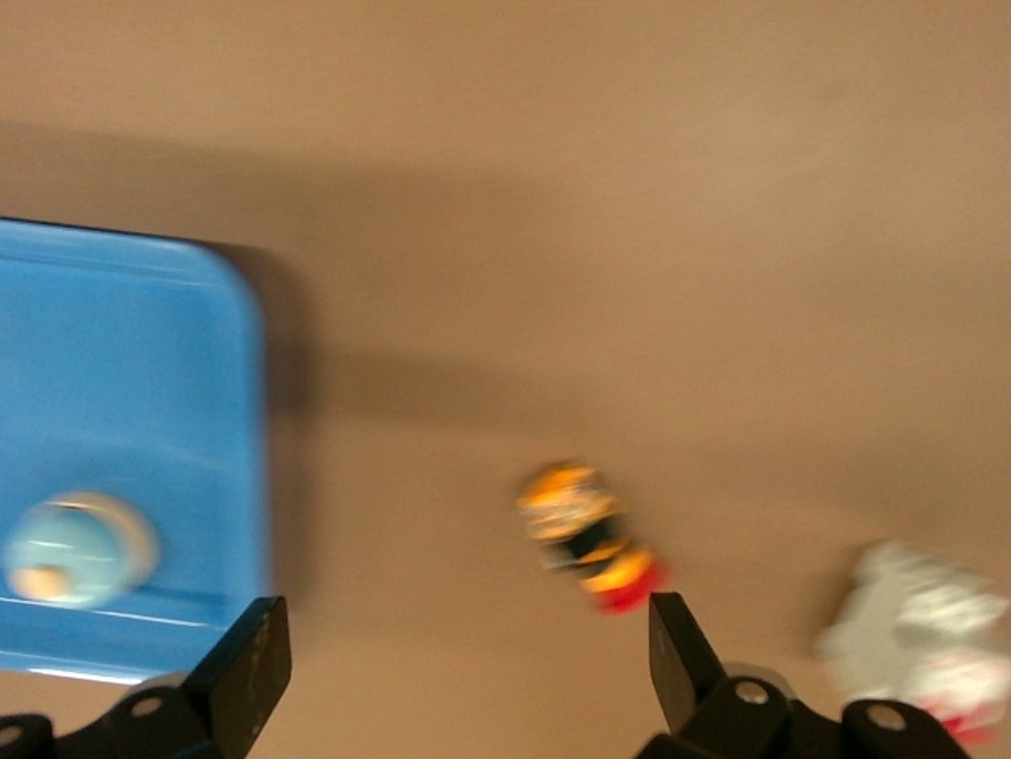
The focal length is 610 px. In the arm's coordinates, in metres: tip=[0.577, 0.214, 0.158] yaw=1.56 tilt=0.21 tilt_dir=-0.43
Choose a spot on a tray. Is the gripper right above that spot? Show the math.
Tray: pixel (142, 380)
Spot straight below the gripper: (511, 401)
Offset right in the picture ≈ -0.198 m
Offset up in the picture ≈ 0.012 m
Picture right, in the arm's axes = (cos(yaw), sin(yaw)) = (cos(1.56), sin(1.56)) = (0.011, 1.000)
Picture up, in the arm's axes = (-sin(yaw), cos(yaw)) = (-1.000, 0.011)
Move = offset right × picture right + offset up × picture up = -0.198 × (0.011, 1.000) + 0.012 × (-1.000, 0.011) = (-0.014, -0.198) m
New position = tip + move = (0.577, 0.214) + (-0.014, -0.198) = (0.563, 0.016) m
Distance to move = √((-0.014)² + (-0.198)²) = 0.198 m
Lined up (within 0.02 m)? 0.198 ≥ 0.02, so no
